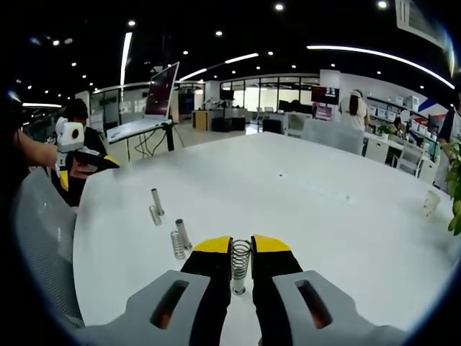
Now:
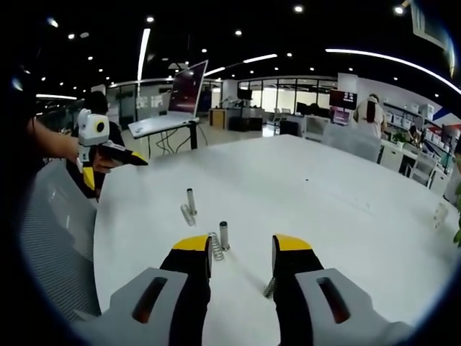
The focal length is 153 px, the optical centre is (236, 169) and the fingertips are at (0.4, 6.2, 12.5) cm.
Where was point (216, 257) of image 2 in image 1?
[177, 255]
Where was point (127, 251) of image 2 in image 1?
[103, 251]
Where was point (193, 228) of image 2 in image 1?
[159, 228]
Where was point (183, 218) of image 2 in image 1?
[151, 218]
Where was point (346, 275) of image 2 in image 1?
[327, 278]
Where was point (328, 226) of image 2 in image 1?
[305, 223]
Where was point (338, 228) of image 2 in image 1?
[316, 224]
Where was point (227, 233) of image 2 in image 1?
[185, 232]
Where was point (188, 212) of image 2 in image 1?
[155, 212]
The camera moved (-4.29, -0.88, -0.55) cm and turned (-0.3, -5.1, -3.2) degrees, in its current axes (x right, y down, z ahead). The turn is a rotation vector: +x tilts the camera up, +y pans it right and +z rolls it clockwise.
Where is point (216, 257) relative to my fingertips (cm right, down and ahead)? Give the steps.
In image 1: (177, 255)
Lens distortion: too large to triangulate
Depth ≈ 20.9 cm
Right of the camera ≈ -3.2 cm
Down from the camera ≈ 13.7 cm
From the fingertips = (right, down, depth) − fingertips = (-3.2, 13.7, 20.9) − (0.4, 6.2, 12.5) = (-3.6, 7.5, 8.4) cm
Is that point where the fingertips would close? no
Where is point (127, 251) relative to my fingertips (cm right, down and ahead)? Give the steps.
In image 1: (103, 251)
Lens distortion: too large to triangulate
Depth ≈ 18.7 cm
Right of the camera ≈ -18.9 cm
Down from the camera ≈ 14.2 cm
From the fingertips = (right, down, depth) − fingertips = (-18.9, 14.2, 18.7) − (0.4, 6.2, 12.5) = (-19.3, 8.0, 6.2) cm
Is that point where the fingertips would close? no
